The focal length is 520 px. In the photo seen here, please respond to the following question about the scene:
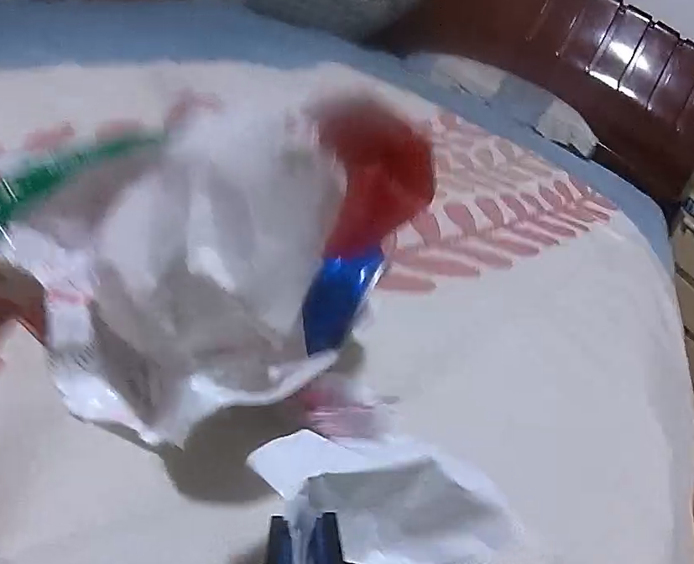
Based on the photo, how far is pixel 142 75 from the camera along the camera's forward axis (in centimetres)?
61.6

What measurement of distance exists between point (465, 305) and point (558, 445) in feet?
0.40

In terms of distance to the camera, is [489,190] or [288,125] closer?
[288,125]

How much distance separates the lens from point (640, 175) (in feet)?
4.99

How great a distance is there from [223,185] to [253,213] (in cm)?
1.2

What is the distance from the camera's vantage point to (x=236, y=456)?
0.15 meters

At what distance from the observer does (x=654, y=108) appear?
4.880 ft

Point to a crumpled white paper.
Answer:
(399, 501)

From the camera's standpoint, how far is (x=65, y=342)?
147 millimetres

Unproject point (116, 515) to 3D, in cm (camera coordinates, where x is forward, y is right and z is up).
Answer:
(11.7, -6.2, -6.0)

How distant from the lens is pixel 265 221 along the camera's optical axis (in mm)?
141

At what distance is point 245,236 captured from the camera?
0.463 feet

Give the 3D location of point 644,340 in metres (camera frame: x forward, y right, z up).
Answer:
(0.393, 0.257, -0.036)

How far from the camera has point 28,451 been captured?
118 millimetres

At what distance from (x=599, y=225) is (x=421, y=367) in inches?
22.66

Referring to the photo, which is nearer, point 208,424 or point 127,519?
point 127,519

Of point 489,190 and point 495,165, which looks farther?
point 495,165

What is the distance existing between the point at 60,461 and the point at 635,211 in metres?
1.27
